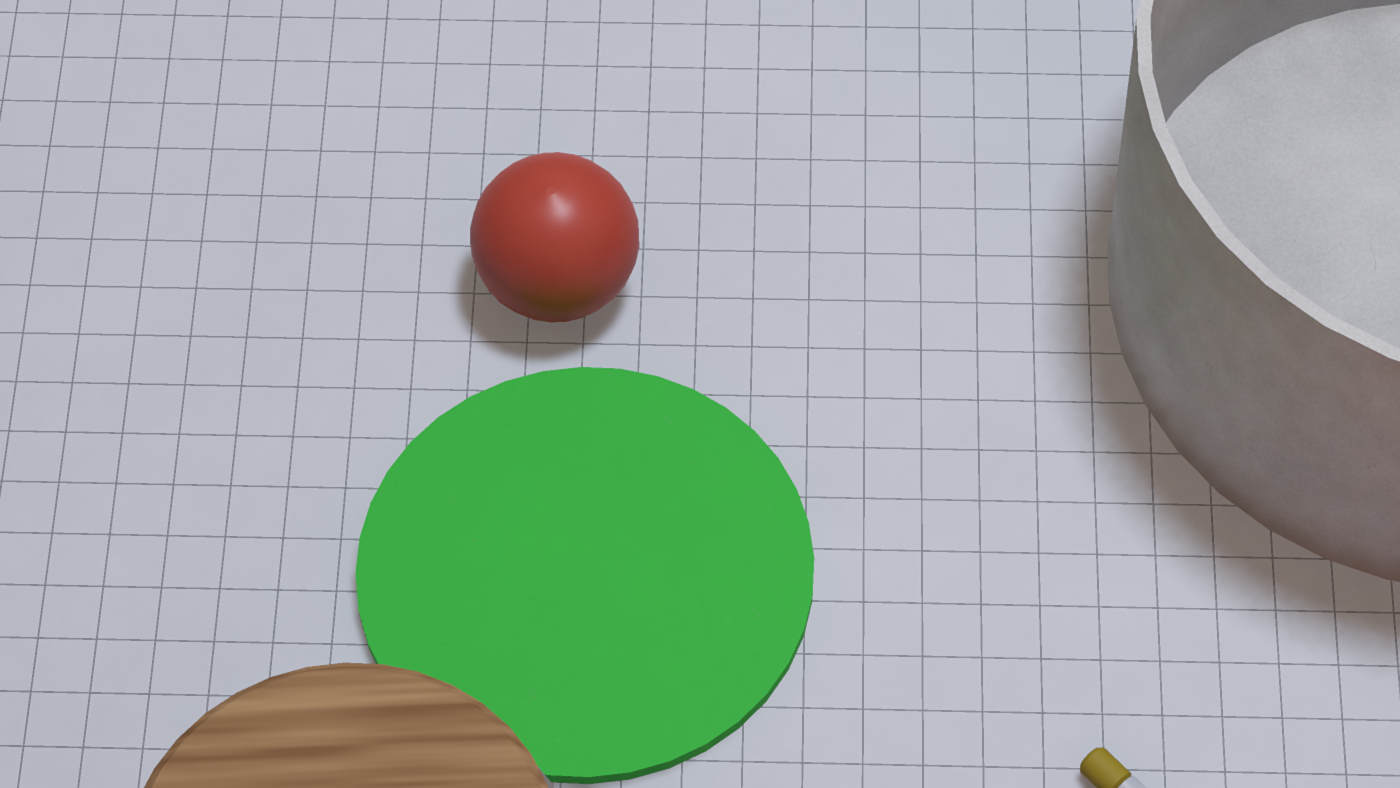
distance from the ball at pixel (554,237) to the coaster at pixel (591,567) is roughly 7.6 cm
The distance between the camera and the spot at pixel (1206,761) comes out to 77.0 cm.
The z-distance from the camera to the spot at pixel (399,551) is 79.4 cm.
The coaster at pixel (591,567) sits 79.1 cm from the camera.
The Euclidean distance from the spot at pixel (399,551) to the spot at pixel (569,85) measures 13.6 cm.
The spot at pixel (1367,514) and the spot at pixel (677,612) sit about 15.5 cm from each other.
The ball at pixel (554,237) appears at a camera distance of 79.6 cm.
